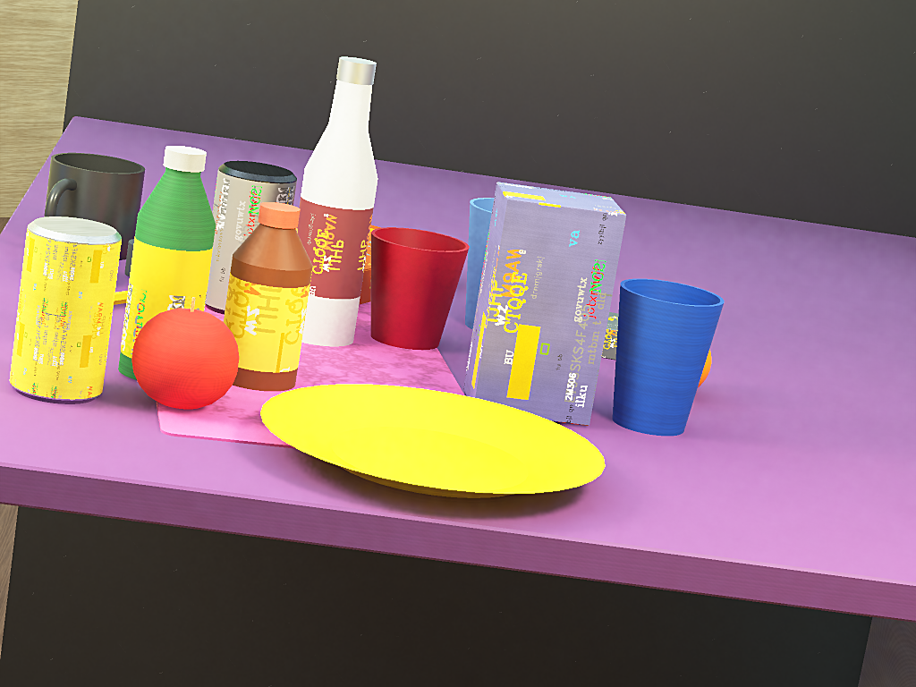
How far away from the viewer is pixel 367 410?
5.800ft

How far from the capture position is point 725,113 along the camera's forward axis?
289.4 centimetres

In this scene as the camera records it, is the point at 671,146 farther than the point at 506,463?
Yes

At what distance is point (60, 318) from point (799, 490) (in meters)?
0.55

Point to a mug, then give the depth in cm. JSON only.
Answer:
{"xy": [97, 191], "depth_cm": 213.4}

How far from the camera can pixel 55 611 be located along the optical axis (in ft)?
9.85

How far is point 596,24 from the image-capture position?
2859 mm

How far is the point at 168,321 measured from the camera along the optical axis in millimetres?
1709

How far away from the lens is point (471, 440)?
5.763 ft

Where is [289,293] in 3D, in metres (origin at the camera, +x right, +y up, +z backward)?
(-0.125, 0.037, -1.799)

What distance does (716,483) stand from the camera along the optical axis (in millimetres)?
1770

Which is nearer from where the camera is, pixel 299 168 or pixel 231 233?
pixel 231 233

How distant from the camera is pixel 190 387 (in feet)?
5.58

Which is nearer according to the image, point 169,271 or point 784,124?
point 169,271

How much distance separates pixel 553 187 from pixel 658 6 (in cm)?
24.7

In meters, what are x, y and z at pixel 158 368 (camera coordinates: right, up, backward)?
(-0.210, -0.018, -1.699)

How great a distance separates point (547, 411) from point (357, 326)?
264mm

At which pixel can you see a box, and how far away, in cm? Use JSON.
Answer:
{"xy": [545, 301], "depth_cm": 183.1}

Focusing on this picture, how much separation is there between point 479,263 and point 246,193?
226 mm
